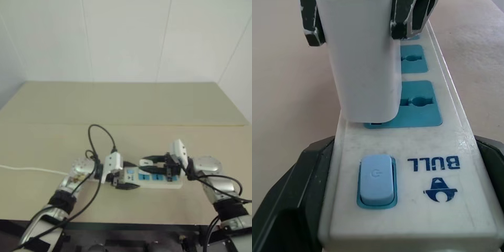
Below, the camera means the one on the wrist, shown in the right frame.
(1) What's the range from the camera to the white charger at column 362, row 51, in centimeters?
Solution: 6.6 centimeters
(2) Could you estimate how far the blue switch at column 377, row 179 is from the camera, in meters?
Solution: 0.074 meters
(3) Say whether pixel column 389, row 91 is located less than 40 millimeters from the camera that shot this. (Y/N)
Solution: N
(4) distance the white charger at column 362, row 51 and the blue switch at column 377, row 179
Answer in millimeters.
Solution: 41 millimeters
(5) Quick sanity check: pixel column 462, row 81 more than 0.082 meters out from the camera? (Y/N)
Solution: Y
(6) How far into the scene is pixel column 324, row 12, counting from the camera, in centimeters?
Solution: 6.2 centimeters
